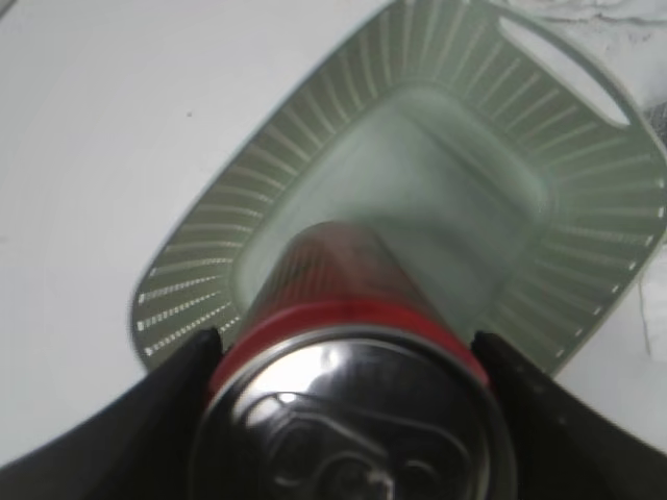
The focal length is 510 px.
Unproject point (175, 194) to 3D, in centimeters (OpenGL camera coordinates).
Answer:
(-9.2, 2.4, -29.3)

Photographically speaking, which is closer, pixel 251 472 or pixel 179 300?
pixel 251 472

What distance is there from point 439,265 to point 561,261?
0.207 feet

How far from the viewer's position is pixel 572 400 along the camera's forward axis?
88mm

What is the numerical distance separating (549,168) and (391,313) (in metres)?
0.19

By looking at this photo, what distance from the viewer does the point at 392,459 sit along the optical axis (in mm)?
84

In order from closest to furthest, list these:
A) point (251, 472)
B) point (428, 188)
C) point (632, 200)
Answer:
point (251, 472) → point (632, 200) → point (428, 188)

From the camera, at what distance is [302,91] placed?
0.23 meters

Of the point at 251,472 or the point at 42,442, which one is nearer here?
the point at 251,472

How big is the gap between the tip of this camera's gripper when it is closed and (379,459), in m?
0.04

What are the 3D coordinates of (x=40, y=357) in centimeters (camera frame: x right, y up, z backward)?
(-17.3, -7.1, -30.1)

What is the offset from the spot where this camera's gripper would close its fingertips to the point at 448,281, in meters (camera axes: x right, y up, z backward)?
(0.059, 0.007, -0.158)

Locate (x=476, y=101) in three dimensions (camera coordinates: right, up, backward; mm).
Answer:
(70, 67, -256)

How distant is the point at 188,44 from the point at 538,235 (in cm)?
21.7

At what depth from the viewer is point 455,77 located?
0.826 feet

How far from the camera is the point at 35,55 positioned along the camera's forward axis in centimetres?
29.5

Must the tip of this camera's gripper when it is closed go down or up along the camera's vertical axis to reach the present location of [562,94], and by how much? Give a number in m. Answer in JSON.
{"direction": "up", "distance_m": 0.090}

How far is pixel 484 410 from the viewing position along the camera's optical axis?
86 mm

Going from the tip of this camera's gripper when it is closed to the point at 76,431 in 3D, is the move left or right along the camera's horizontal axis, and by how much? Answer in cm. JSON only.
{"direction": "left", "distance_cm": 4.1}

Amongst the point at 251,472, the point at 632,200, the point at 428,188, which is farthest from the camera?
the point at 428,188

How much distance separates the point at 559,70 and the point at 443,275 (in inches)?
4.87

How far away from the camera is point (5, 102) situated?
11.70 inches

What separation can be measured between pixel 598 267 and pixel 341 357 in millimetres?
169

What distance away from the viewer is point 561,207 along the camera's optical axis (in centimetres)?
25.3

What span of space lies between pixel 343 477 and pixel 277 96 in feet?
0.78

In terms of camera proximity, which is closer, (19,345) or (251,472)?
(251,472)

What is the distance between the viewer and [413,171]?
28.0 cm
